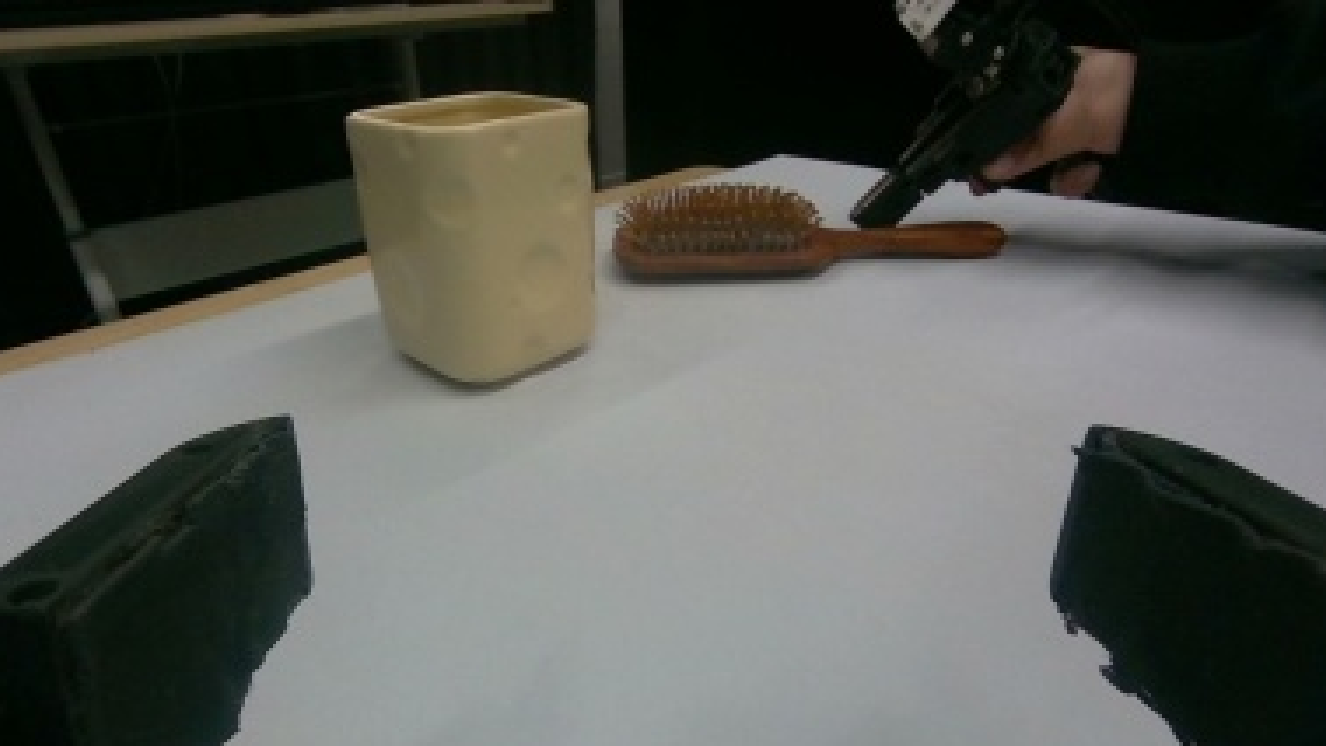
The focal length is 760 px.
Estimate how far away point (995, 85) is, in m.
0.403
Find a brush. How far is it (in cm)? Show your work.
Location: (704, 229)
Edges: (617, 229), (1002, 229)
Size in pixels = 1002 − 617 = 385 px
Physical size ≈ 23.5 cm
Distance = focal length × physical size / size in pixels = 760 × 23.5 / 385 = 46.4 cm
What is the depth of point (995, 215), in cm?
53.5
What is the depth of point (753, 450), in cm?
28.9
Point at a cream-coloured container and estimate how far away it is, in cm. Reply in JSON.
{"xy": [470, 159], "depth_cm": 28.4}
